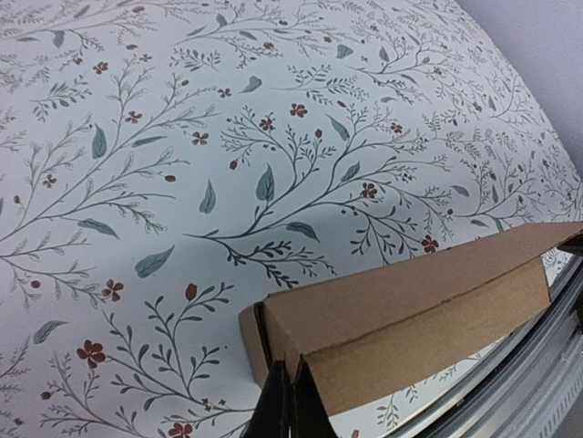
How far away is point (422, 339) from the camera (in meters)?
0.121

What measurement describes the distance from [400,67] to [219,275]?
32.3cm

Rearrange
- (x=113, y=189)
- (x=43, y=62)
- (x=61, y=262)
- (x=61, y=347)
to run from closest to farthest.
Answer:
(x=61, y=347) → (x=61, y=262) → (x=113, y=189) → (x=43, y=62)

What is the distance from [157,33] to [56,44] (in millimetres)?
118

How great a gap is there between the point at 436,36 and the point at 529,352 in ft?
1.567

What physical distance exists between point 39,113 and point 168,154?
0.140 metres

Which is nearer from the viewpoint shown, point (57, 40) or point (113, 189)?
point (113, 189)

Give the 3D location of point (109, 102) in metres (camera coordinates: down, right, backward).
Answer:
(-0.097, -0.156, -0.229)

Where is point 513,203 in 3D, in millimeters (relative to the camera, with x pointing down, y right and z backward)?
(-14, 276, -313)

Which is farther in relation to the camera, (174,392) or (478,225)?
(478,225)

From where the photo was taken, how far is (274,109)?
26.6 centimetres

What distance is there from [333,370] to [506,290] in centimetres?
11.2

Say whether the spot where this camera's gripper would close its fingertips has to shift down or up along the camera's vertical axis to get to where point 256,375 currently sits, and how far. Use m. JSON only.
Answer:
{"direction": "down", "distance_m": 0.049}

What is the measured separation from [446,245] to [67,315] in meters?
0.312

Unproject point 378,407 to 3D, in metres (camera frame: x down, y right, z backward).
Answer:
(0.143, 0.066, -0.194)

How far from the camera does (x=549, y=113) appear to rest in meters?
0.470

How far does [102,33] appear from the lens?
25.5 cm

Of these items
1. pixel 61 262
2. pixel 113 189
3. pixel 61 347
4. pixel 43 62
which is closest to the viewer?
pixel 61 347

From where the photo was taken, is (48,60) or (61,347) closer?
(61,347)

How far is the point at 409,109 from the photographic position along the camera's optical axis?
31.6cm

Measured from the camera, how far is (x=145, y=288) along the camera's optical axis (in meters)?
0.187

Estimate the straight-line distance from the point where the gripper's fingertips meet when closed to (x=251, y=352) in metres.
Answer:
0.097

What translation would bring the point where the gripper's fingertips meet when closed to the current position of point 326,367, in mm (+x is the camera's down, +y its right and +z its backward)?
(6, 14, -16)

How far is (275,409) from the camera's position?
0.066m

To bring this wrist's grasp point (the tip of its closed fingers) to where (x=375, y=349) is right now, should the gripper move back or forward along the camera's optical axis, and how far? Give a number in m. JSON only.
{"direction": "forward", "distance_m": 0.023}

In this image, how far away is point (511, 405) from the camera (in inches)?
8.50

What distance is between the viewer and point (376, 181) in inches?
10.44
